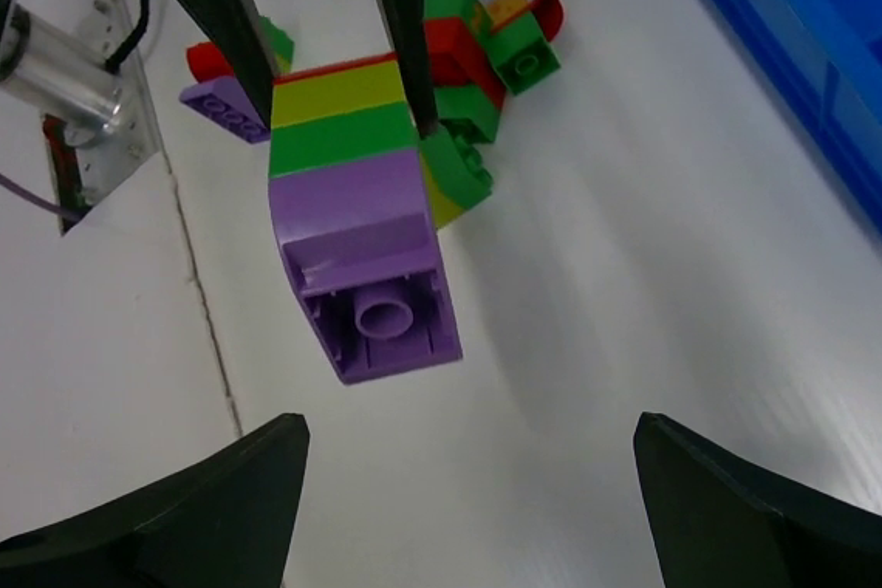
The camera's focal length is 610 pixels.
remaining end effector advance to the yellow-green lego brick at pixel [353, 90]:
5.9 centimetres
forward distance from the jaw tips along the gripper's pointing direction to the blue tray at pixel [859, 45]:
12.5 centimetres
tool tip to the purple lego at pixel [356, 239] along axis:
1.6 centimetres
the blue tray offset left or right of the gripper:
right: 13.1 centimetres
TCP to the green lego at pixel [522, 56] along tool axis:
25.7 centimetres
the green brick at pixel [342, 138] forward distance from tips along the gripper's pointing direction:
4.0 centimetres
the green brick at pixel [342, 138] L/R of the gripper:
left
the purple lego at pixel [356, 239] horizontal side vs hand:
left
